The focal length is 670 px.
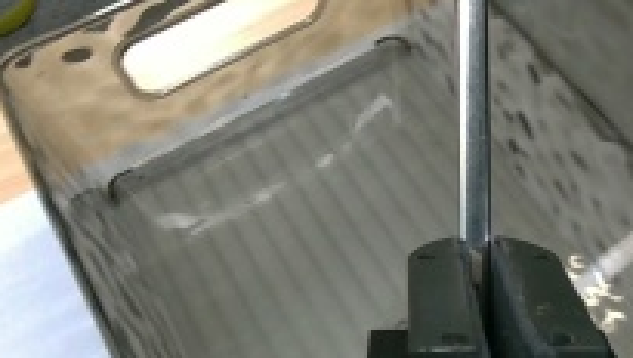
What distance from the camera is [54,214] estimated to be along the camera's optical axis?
0.682ft

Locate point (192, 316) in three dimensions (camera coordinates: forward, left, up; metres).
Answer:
(0.263, 0.046, -0.053)

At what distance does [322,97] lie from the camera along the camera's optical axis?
1.016 ft

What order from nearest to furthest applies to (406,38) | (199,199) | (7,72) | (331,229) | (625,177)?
1. (625,177)
2. (7,72)
3. (331,229)
4. (199,199)
5. (406,38)

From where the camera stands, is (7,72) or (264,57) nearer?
(7,72)

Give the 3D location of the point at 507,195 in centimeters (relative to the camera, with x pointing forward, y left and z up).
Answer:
(26.6, -7.8, -0.7)

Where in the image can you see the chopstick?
(473,63)

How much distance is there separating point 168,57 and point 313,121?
6.5 cm

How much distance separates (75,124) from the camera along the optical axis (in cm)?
28.0

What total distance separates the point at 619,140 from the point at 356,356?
0.12 m

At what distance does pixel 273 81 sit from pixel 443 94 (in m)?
0.08

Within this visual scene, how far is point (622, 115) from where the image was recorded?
26.4 centimetres

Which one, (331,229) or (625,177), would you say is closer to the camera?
(625,177)

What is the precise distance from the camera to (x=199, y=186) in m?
0.29

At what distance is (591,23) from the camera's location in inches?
10.09

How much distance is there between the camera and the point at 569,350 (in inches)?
2.71

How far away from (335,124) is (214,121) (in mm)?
53

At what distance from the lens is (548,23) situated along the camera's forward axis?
0.937ft
